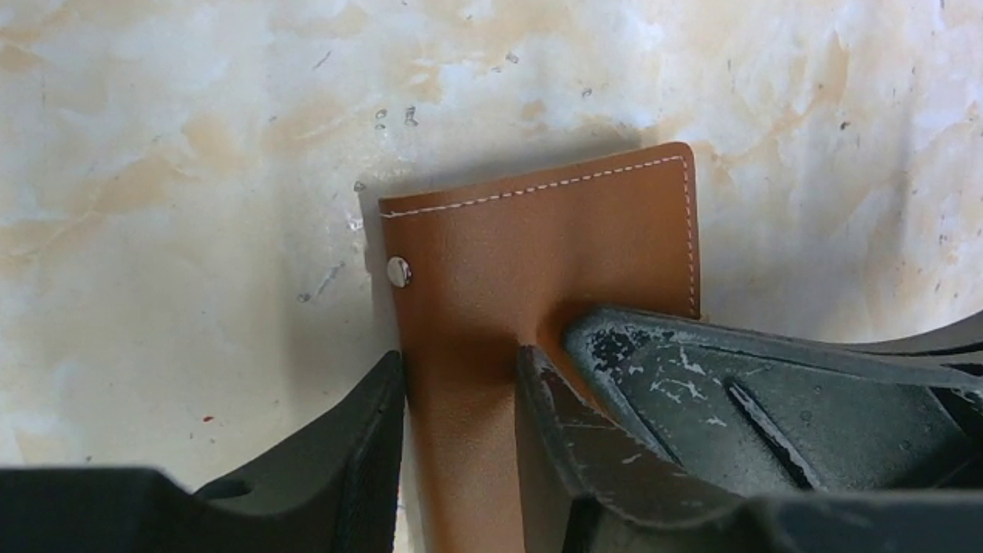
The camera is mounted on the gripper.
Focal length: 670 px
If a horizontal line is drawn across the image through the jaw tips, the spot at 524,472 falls below it.
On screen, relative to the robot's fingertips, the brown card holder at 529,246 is higher.
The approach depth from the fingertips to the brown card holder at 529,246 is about 0.017 metres.
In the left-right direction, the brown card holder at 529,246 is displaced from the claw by 0.015 metres right.
